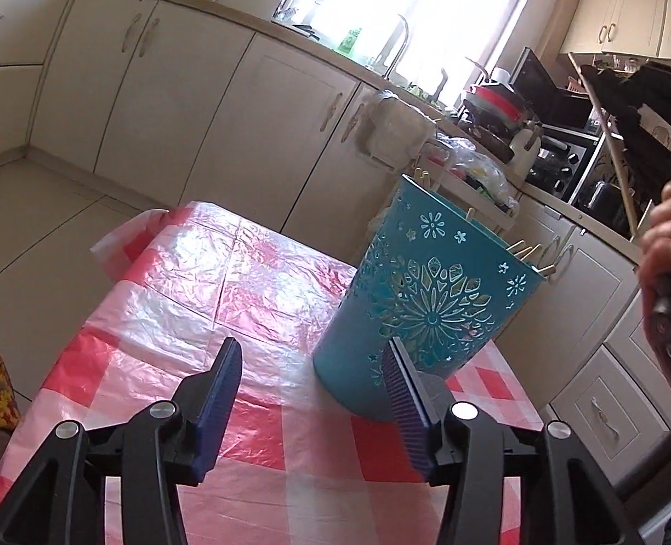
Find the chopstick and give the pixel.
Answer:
(608,137)

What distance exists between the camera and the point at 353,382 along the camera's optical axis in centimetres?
23.4

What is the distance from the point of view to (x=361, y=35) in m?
1.36

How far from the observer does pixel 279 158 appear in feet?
3.46

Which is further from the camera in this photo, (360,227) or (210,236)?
(360,227)

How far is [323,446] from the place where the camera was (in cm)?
19.8

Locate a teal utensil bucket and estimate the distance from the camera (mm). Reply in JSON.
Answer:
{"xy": [416, 303], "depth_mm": 199}

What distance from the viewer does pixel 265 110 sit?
38.20 inches

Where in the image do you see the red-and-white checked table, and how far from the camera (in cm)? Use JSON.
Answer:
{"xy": [257, 478], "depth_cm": 15.3}

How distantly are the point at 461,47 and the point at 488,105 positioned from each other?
52.0cm

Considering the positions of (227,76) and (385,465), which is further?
(227,76)

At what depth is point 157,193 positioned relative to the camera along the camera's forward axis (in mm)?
1054

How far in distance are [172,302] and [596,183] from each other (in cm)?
144.7

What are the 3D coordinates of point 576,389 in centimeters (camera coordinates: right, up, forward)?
(66.2, -32.3, 70.6)

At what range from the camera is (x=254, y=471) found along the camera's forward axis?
15.6 cm

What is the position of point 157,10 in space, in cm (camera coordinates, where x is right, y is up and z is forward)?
(-56.3, 85.7, 73.2)

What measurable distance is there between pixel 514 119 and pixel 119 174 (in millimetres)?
1628

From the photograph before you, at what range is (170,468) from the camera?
5.9cm

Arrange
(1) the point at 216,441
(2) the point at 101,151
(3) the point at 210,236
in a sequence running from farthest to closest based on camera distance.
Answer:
(2) the point at 101,151 > (3) the point at 210,236 > (1) the point at 216,441

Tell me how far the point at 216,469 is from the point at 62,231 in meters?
0.99
